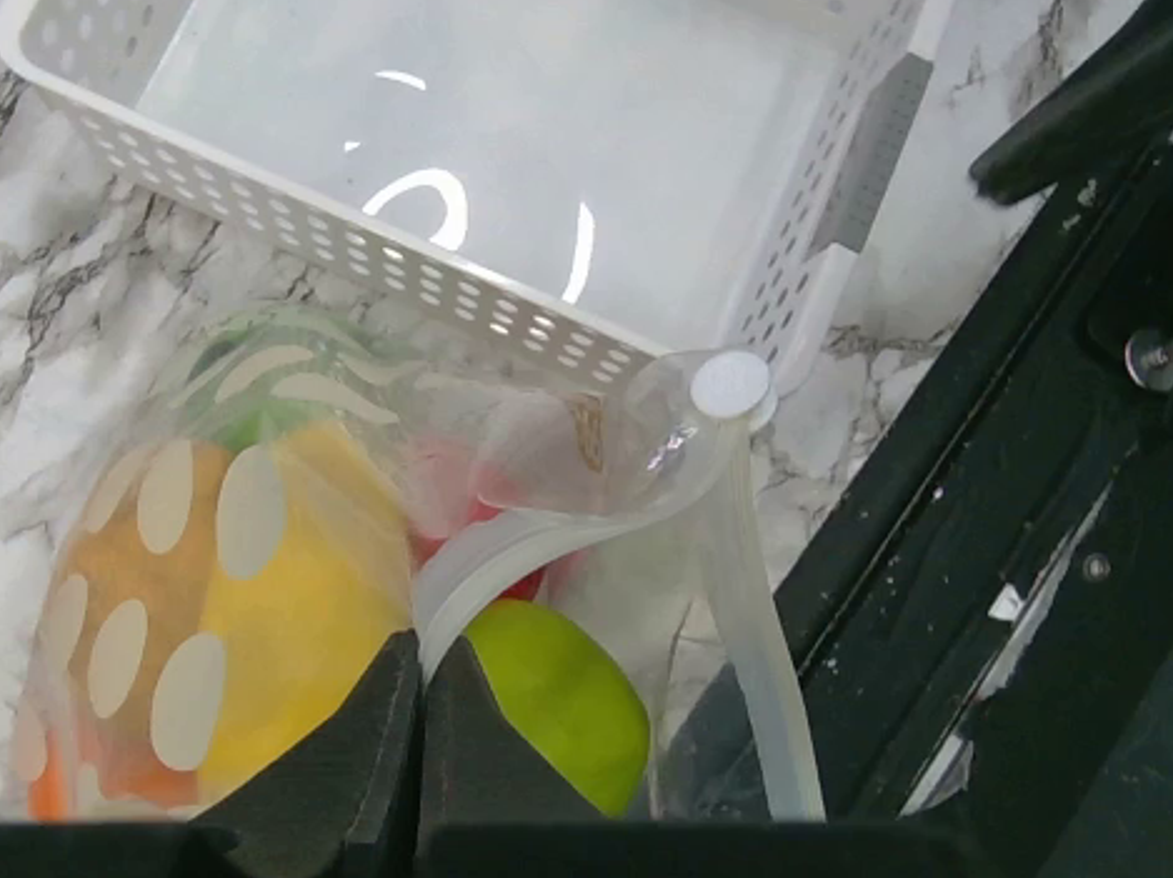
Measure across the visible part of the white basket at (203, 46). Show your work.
Actual size ≈ 29.2 cm
Edge pixels: (106, 155), (899, 155)
Apparent size = 899 - 106 = 793 px
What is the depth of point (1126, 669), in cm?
41.6
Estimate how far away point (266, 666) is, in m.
0.225
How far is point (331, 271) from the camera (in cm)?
40.2
